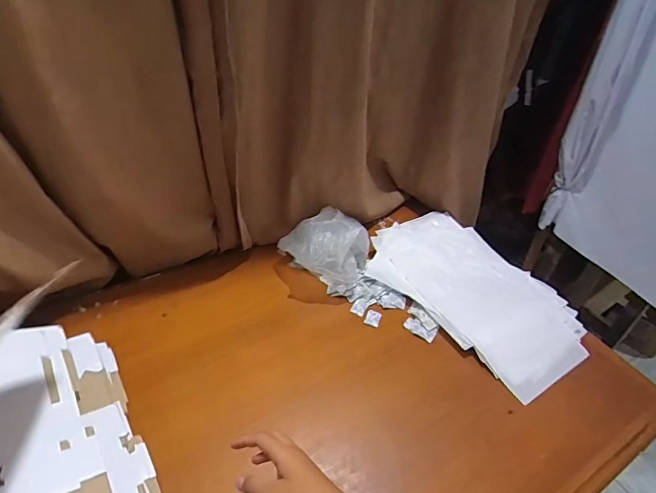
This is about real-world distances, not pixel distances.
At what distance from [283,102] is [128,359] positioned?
21.60 inches

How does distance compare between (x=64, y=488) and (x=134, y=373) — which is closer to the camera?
(x=64, y=488)

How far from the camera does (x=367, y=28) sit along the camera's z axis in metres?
0.701

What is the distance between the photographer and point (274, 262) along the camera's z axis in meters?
0.985

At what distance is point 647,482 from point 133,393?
4.915 ft

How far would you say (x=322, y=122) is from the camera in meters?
0.812

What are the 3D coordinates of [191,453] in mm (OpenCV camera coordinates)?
(-214, 323, 667)

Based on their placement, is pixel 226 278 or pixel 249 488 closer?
pixel 249 488

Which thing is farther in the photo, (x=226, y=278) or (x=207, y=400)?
(x=226, y=278)

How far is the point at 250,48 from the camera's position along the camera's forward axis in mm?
684

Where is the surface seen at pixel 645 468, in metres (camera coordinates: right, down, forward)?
(0.965, 0.674, 1.294)

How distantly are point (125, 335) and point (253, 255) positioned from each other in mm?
317

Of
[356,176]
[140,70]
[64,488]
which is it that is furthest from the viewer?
[356,176]

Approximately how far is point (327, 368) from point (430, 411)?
0.643 feet

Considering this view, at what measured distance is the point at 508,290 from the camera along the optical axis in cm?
94.0

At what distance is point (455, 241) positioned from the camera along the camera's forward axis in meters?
1.033

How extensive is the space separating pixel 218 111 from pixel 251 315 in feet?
1.332

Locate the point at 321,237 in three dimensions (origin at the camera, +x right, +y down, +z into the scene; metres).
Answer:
(-0.013, -0.019, 0.894)

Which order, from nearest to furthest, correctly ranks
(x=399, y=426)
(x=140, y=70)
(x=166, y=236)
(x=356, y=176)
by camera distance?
1. (x=140, y=70)
2. (x=399, y=426)
3. (x=166, y=236)
4. (x=356, y=176)

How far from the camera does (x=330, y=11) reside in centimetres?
69.3

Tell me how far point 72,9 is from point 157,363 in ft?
1.861

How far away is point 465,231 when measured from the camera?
106.8 centimetres

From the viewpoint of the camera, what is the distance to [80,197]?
70.9cm
